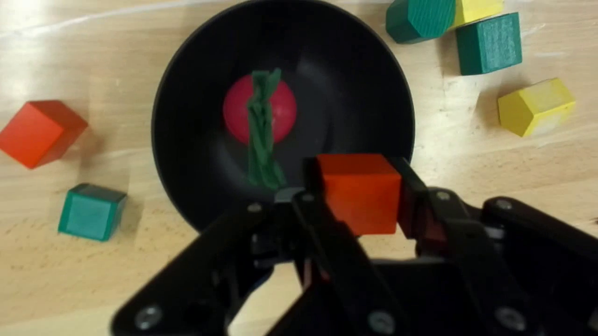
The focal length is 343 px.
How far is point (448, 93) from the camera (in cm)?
30.3
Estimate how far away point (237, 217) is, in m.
0.113
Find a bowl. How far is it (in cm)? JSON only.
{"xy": [187, 177], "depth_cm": 23.3}
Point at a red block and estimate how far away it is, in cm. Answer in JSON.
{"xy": [362, 201], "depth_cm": 14.8}
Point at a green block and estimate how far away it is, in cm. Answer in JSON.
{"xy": [90, 215], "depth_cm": 24.7}
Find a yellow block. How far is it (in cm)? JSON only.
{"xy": [535, 107], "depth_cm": 27.9}
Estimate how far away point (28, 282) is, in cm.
27.4
